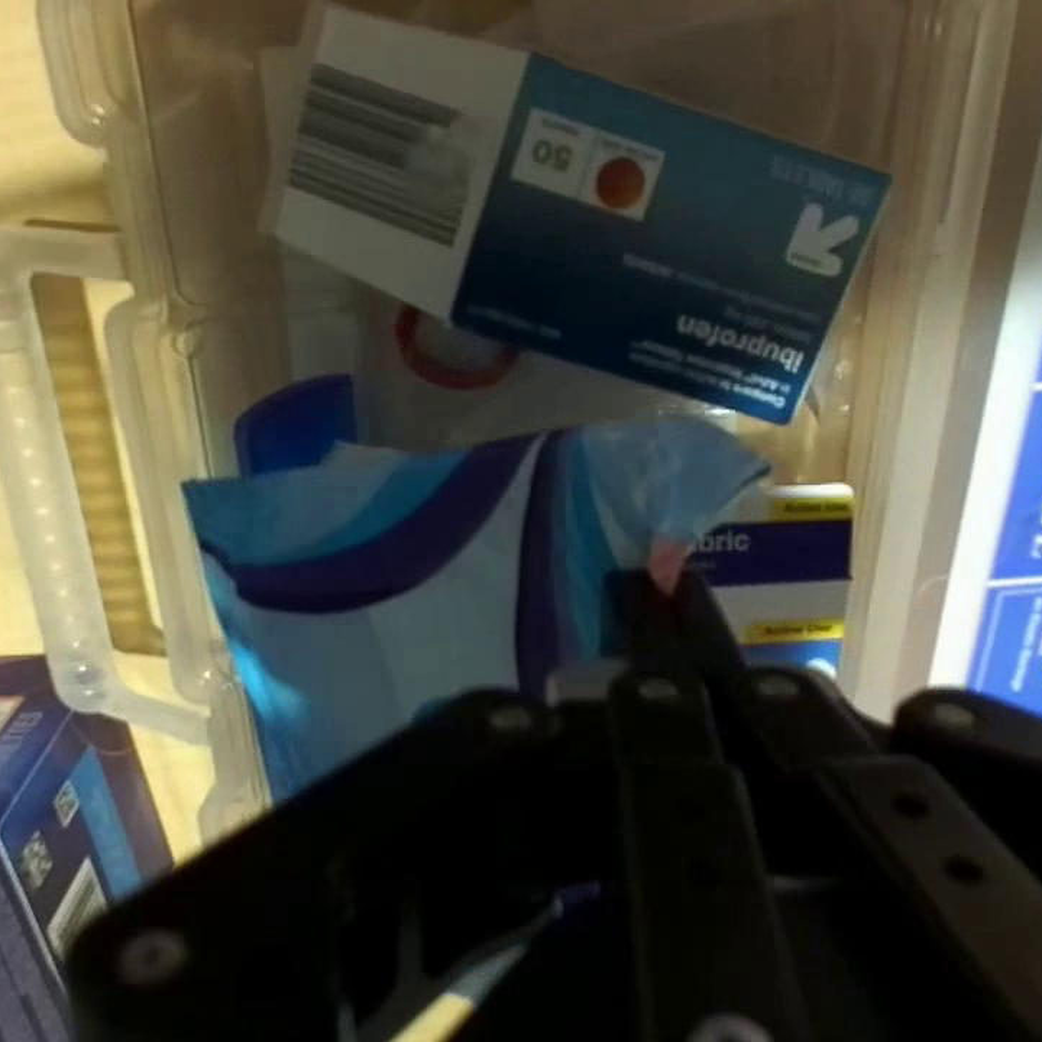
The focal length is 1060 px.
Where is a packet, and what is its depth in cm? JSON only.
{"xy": [391, 623], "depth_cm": 17.7}
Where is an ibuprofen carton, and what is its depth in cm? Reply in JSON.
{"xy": [653, 248], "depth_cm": 20.2}
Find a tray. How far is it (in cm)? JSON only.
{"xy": [906, 391], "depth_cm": 24.1}
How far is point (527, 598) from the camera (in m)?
0.17
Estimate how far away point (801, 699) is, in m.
0.12
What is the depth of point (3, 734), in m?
0.31
